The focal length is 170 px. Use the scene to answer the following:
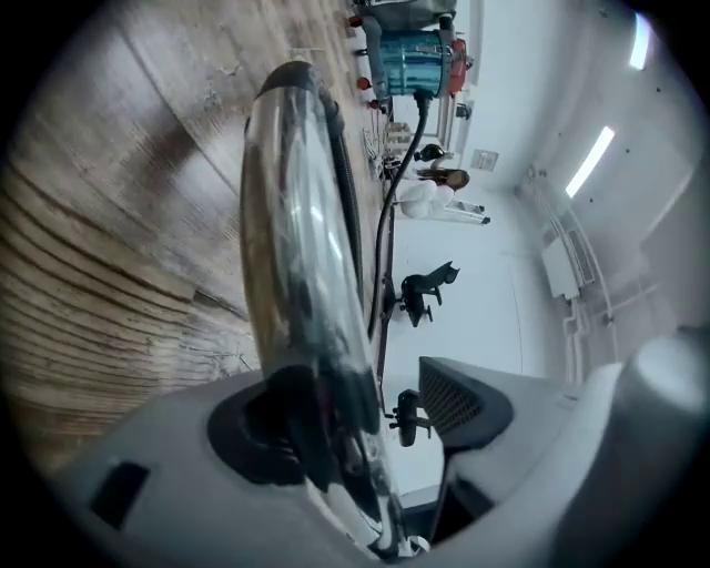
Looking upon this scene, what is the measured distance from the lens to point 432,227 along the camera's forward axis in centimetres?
282.2

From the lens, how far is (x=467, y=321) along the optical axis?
210.6 cm

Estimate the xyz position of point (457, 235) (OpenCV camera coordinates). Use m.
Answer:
(1.713, -0.799, 2.682)

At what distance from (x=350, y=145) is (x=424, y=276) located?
1769 millimetres

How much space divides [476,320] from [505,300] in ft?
2.084

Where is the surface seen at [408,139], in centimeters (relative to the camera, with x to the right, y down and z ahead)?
(67.5, -199.5, 189.7)

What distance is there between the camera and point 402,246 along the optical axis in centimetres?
276.0

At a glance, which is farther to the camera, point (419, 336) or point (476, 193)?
point (476, 193)

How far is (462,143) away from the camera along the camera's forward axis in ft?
7.575

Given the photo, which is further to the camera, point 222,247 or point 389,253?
point 389,253

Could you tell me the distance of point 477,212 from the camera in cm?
265.3

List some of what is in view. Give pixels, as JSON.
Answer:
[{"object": "tube", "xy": [295, 255]}]

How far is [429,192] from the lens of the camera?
1329mm

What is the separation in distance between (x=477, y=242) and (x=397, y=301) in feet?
6.269

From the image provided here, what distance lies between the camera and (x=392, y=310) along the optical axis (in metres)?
2.005

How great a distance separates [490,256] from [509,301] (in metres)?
0.805

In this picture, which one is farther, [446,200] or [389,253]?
[389,253]

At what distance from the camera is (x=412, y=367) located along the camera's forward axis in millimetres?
1998
